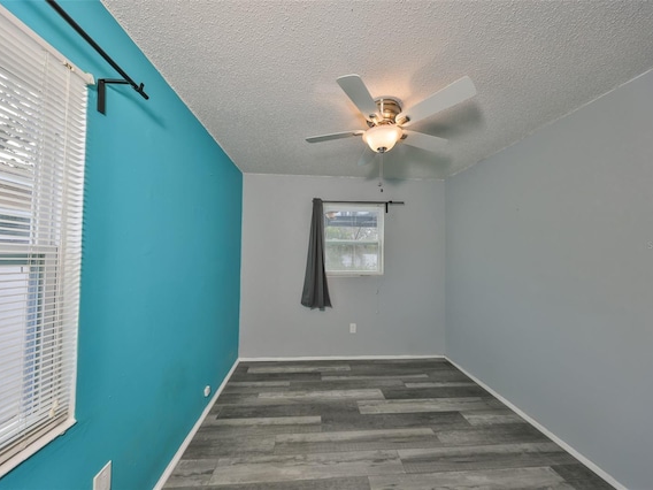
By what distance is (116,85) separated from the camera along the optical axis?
1.04 meters

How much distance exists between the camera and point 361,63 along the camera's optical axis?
1.28m

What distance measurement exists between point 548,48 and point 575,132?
84cm

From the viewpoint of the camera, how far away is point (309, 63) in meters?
1.27

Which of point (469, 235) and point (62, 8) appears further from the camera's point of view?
point (469, 235)

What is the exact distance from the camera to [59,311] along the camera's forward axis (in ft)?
2.64

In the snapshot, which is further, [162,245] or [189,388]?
[189,388]

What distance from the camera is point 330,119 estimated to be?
1.79 metres

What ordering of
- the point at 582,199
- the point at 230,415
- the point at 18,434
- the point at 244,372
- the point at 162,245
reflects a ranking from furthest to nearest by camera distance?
the point at 244,372 → the point at 230,415 → the point at 582,199 → the point at 162,245 → the point at 18,434

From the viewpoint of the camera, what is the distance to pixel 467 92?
118cm

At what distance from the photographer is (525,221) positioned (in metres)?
2.11

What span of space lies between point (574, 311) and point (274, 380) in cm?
255

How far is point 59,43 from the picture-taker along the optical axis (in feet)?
2.62

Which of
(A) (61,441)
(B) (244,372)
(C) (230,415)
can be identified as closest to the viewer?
(A) (61,441)

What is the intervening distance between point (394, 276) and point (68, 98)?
3.07m

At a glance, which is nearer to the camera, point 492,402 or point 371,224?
point 492,402

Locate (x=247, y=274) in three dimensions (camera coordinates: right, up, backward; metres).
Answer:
(-0.97, -0.36, -3.06)

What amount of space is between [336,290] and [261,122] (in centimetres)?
205

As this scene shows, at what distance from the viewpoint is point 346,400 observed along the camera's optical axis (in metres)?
2.26

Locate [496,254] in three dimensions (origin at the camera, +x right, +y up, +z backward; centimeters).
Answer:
(161, -9, -243)

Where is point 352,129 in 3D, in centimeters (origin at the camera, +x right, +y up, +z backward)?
(20, 89, -194)

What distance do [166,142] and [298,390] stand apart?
2.30 meters

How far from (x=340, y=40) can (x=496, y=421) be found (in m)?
2.80
